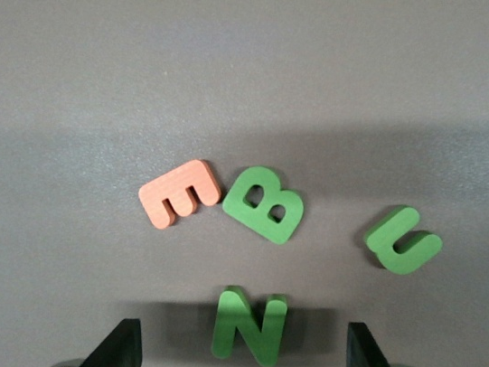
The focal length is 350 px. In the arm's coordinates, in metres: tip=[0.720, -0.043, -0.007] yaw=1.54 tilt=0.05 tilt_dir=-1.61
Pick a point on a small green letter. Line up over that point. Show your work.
Small green letter: pixel (234, 315)
Going straight down, the gripper lands at: (244, 338)
Error right in the picture ~ -0.002 m
Error up in the picture ~ 0.015 m
Picture right, in the arm's axes = (cos(yaw), sin(yaw)) = (cos(1.54), sin(1.54)) = (0.031, 1.000)
Picture up, in the arm's axes = (-sin(yaw), cos(yaw)) = (-1.000, 0.031)
Move = error right * picture right + error up * picture up = -0.002 * (0.031, 1.000) + 0.015 * (-1.000, 0.031) = (-0.015, -0.002) m
Target = tip + move = (0.720, -0.043) + (-0.015, -0.002) = (0.705, -0.045) m
Distance to move = sqrt((-0.015)**2 + (-0.002)**2) = 0.015 m
Already lined up (within 0.02 m)? 0.015 < 0.02, so yes
